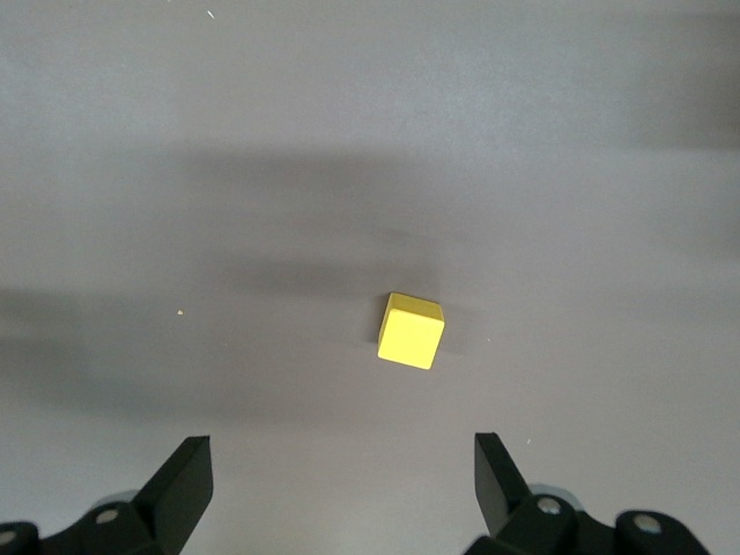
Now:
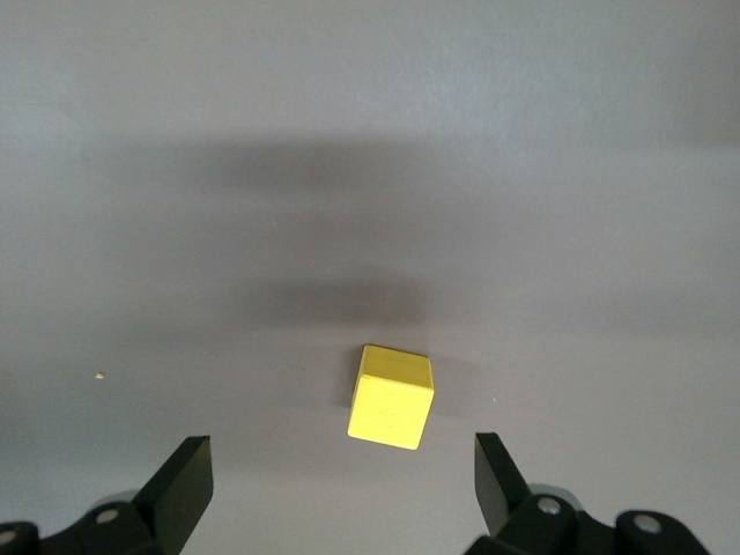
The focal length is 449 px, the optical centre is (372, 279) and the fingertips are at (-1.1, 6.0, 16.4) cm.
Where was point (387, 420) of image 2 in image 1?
[407, 345]
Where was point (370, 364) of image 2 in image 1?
[395, 303]
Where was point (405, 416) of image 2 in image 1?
[421, 342]
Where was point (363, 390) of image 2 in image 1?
[391, 320]
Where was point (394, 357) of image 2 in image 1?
[413, 301]
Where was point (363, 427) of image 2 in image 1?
[388, 350]
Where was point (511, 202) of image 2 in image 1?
[506, 186]
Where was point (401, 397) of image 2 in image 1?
[418, 327]
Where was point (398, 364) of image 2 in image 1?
[416, 305]
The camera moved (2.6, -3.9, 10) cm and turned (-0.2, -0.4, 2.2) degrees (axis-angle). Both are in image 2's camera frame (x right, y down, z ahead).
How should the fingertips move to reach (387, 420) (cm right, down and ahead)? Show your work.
Same point in image 1: (407, 345)
Lens distortion: small
Corrected for the turn = (407, 345) rotated by (0.2, 0.4, -2.2) degrees = (413, 342)
Shift in y = 342 - 420 = -78 px
Pixels from centre = 342 - 279 = 63 px
Depth = (focal length × move down - pixels from centre × move ahead) / shift = (449 × (-3.9) - 63 × 10) / (-78) = (-1751.1 - 630) / (-78) = -2381.1 / (-78) = 30.5 cm
Right of the camera = (x - centre x) × depth / focal length = (387 - 372) × 30.5 / 449 = 1.0 cm
Down from the camera = (y - centre y) × depth / focal length = (420 - 279) × 30.5 / 449 = 9.6 cm
From the fingertips = (right, down, depth) - fingertips = (1.0, 9.6, 30.5) - (-1.1, 6.0, 16.4) = (2.1, 3.6, 14.1) cm
Is that point where the fingertips would close? no
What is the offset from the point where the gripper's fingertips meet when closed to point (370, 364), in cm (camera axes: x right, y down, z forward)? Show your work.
Same point in image 1: (395, 303)
Lens distortion: small
Corrected for the turn = (395, 303) rotated by (0.2, 0.4, -2.2) degrees = (399, 300)
Shift in y = 300 - 364 = -64 px
Pixels from centre = 300 - 279 = 21 px
Depth = (focal length × move down - pixels from centre × move ahead) / shift = (449 × (-3.9) - 21 × 10) / (-64) = (-1751.1 - 210) / (-64) = -1961.1 / (-64) = 30.6 cm
Right of the camera = (x - centre x) × depth / focal length = (370 - 372) × 30.6 / 449 = -0.1 cm
Down from the camera = (y - centre y) × depth / focal length = (364 - 279) × 30.6 / 449 = 5.8 cm
From the fingertips = (right, down, depth) - fingertips = (-0.1, 5.8, 30.6) - (-1.1, 6.0, 16.4) = (1.0, -0.2, 14.2) cm
Is that point where the fingertips would close? no
